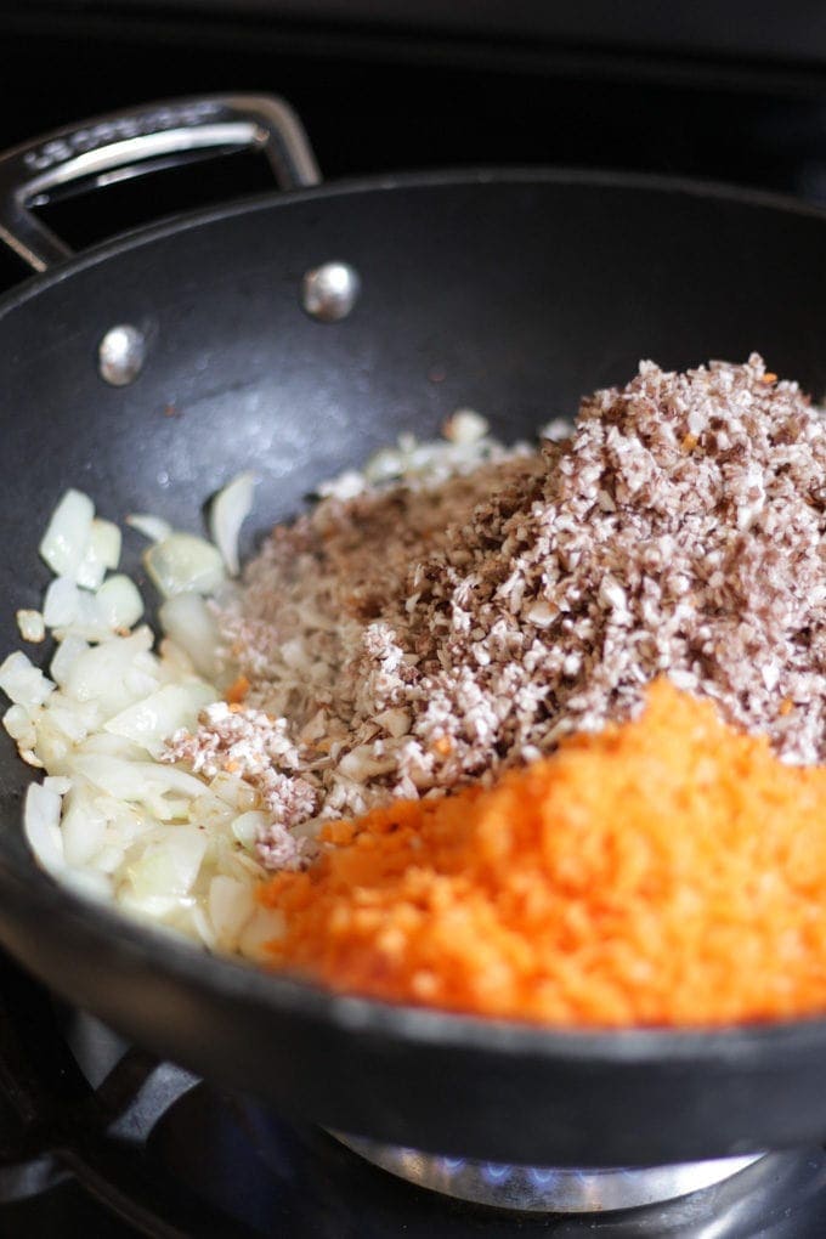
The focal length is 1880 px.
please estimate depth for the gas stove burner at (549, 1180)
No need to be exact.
40 cm.
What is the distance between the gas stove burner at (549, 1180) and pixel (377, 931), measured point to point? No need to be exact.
8 cm.
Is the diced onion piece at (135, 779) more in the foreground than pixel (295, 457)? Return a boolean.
True
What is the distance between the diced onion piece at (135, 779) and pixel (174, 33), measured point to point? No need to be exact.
26 cm.
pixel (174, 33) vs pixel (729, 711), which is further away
Pixel (174, 33).
